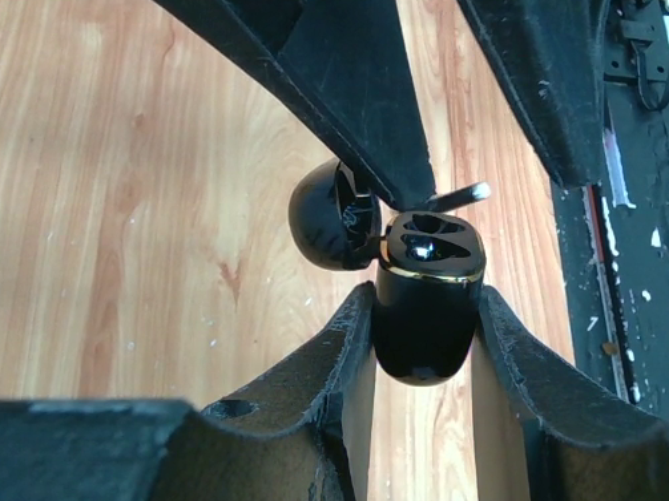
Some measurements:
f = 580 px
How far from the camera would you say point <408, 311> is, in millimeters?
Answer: around 113 mm
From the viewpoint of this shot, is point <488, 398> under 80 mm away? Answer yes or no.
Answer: no
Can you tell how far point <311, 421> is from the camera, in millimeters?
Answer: around 71 mm
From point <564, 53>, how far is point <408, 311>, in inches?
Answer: around 2.2 in
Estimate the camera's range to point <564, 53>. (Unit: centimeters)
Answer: around 8.6 cm
